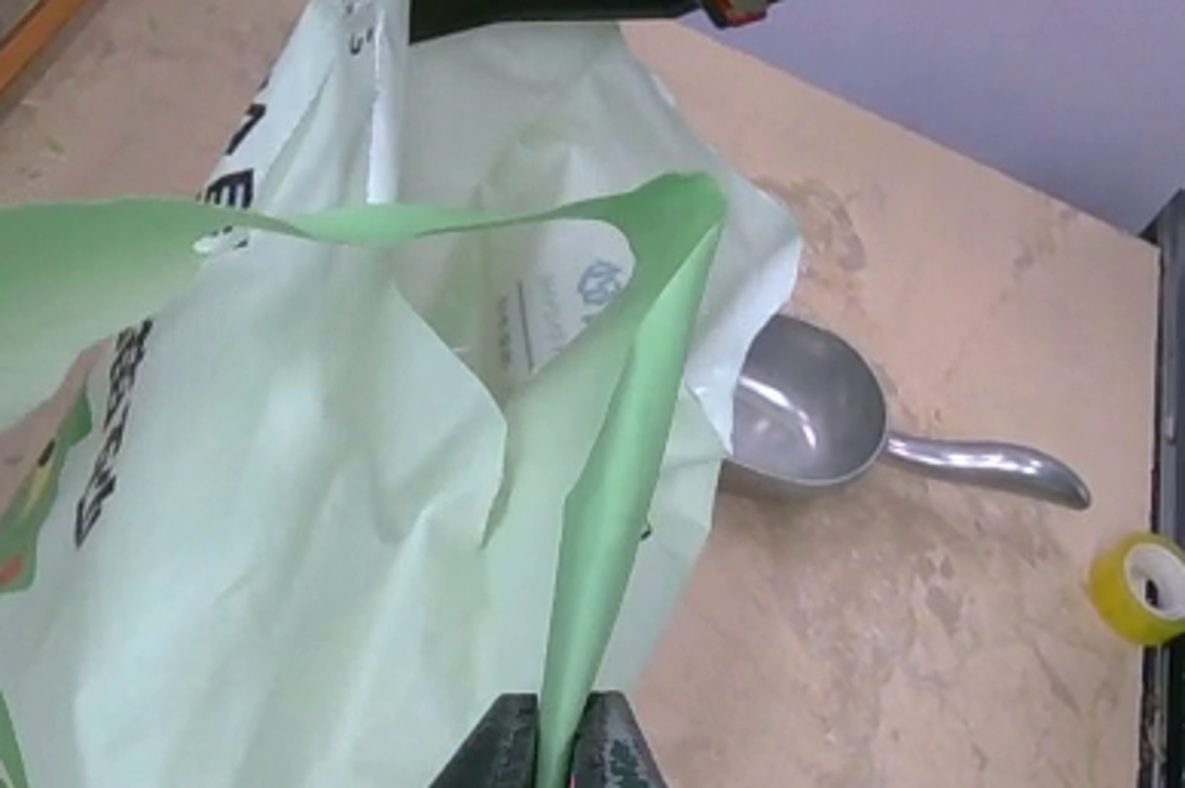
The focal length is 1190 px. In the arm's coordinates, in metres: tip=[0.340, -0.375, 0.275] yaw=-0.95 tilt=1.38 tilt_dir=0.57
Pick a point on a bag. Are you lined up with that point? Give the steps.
Bag: at (355, 493)
Where the gripper would land if lowered straight down: (560, 720)
Gap right in the picture ≈ -0.028 m
Gap up in the picture ≈ 0.048 m
Picture right, in the arm's axes = (cos(yaw), sin(yaw)) = (cos(-0.95), sin(-0.95)) = (0.582, -0.813)
Picture up, in the arm's axes = (-sin(yaw), cos(yaw)) = (0.813, 0.582)
Move = gap right · picture right + gap up · picture up = -0.028 · (0.582, -0.813) + 0.048 · (0.813, 0.582) = (0.023, 0.051) m
New position = tip + move = (0.340, -0.375) + (0.023, 0.051) = (0.363, -0.324) m
Distance to move = √(0.023² + 0.051²) = 0.056 m
Lined up (within 0.02 m)? 0.056 ≥ 0.02, so no
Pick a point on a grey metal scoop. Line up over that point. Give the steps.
Grey metal scoop: at (810, 410)
Where the gripper would land if lowered straight down: (560, 720)
Gap right in the picture ≈ 0.158 m
Gap up in the picture ≈ 0.247 m
Picture right, in the arm's axes = (cos(yaw), sin(yaw)) = (cos(-0.95), sin(-0.95)) = (0.582, -0.813)
Picture up, in the arm's axes = (-sin(yaw), cos(yaw)) = (0.813, 0.582)
Move = gap right · picture right + gap up · picture up = 0.158 · (0.582, -0.813) + 0.247 · (0.813, 0.582) = (0.293, 0.015) m
New position = tip + move = (0.340, -0.375) + (0.293, 0.015) = (0.633, -0.360) m
Distance to move = √(0.293² + 0.015²) = 0.293 m
Lined up to begin with (within 0.02 m)? 0.293 ≥ 0.02, so no
